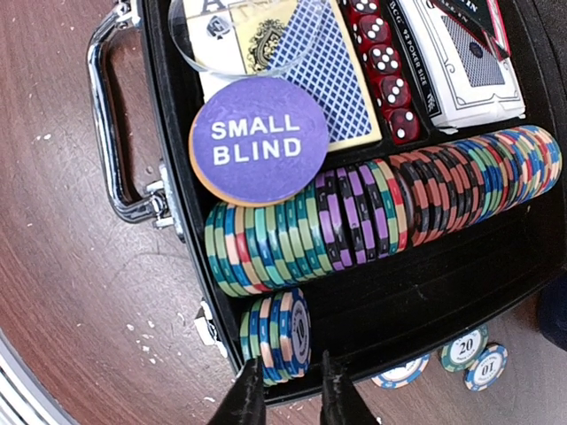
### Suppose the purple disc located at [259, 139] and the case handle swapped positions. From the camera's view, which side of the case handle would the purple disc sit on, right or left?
Left.

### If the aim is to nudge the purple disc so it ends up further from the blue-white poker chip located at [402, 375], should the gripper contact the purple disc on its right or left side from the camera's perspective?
Right.

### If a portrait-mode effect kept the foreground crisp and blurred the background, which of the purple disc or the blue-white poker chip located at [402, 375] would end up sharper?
The purple disc.

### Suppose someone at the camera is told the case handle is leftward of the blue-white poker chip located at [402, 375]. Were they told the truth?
Yes.

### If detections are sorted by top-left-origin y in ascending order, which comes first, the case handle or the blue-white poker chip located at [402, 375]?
The case handle.

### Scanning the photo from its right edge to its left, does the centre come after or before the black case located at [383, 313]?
After.

